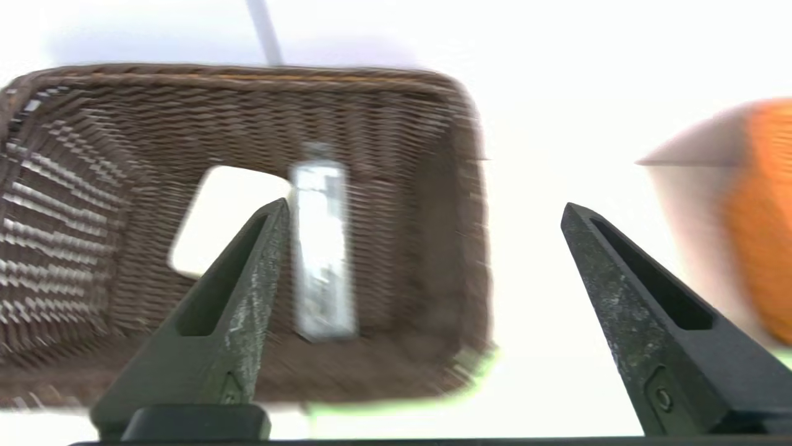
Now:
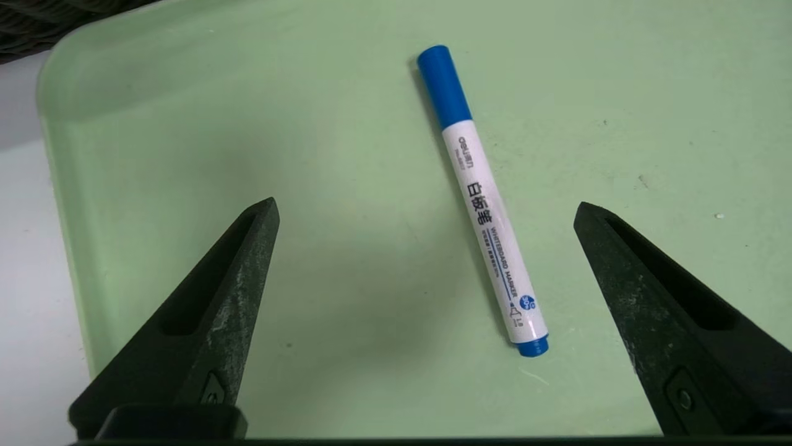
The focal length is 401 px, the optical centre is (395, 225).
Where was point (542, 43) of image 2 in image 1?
out of view
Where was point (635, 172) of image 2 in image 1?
out of view
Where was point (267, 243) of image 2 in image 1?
on the gripper
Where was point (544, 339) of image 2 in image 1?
out of view
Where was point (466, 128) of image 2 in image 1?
out of view
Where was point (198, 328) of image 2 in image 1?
on the gripper
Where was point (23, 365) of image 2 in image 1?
out of view
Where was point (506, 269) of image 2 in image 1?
out of view
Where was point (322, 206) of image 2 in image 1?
out of view
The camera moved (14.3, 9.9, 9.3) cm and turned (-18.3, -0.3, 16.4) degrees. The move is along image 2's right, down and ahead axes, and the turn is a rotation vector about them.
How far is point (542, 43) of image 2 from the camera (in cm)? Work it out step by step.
Same point in image 1: out of view, so can't triangulate
Estimated depth ≈ 19.4 cm
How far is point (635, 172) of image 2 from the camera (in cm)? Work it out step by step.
Same point in image 1: out of view, so can't triangulate
Estimated depth ≈ 18.5 cm
